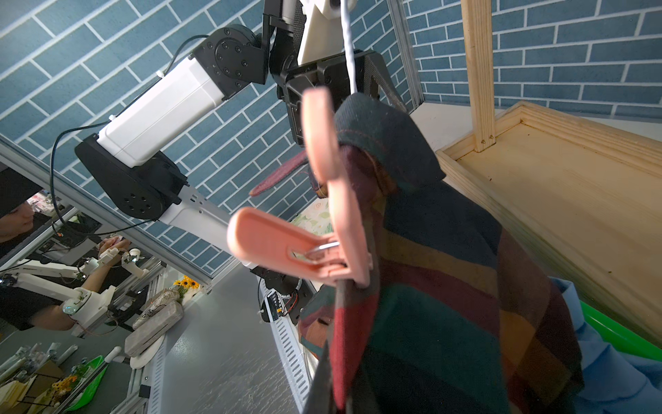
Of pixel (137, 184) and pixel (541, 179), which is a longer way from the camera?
pixel (541, 179)

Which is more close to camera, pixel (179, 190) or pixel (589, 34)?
pixel (179, 190)

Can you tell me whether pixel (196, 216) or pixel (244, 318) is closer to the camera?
pixel (196, 216)

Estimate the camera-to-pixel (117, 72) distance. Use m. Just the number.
0.511

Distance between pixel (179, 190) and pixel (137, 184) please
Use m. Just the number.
0.063

